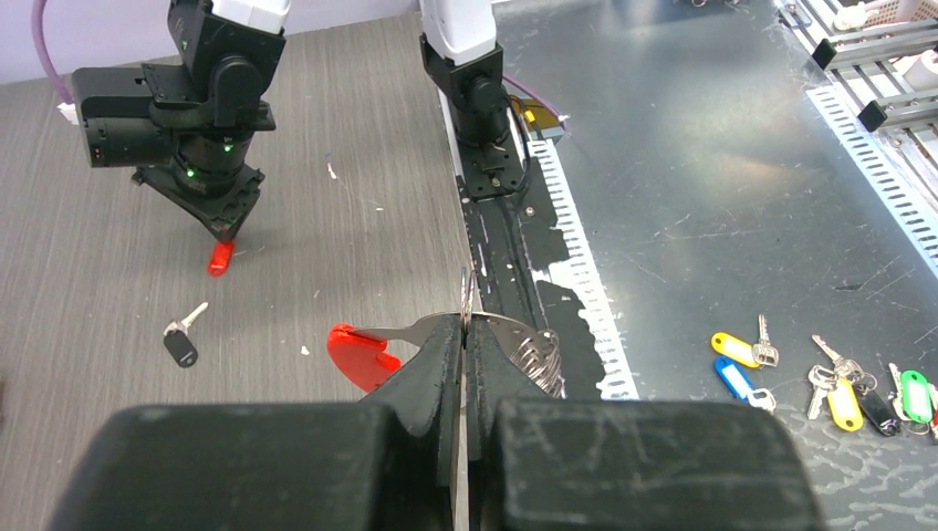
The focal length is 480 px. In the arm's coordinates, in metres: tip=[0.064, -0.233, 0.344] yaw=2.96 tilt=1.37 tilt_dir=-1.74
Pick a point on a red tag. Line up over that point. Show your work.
Red tag: at (366, 364)
Going straight down, the gripper lands at: (497, 456)
Offset right in the image ≈ -0.047 m
Offset up in the image ≈ 0.006 m
Image right, in the arm's axes = (cos(yaw), sin(yaw)) = (cos(2.96), sin(2.96)) = (-0.984, 0.181)
Image up, in the arm's axes = (-sin(yaw), cos(yaw)) = (-0.181, -0.984)
Move = offset right * image right + offset up * image up = -0.047 * (-0.984, 0.181) + 0.006 * (-0.181, -0.984) = (0.045, -0.014) m
Goal = tip + move = (0.064, -0.233) + (0.045, -0.014) = (0.109, -0.247) m
Distance to move = sqrt(0.045^2 + (-0.014)^2) = 0.047 m
Lined up before moving (within 0.02 m)? 0.047 >= 0.02, so no
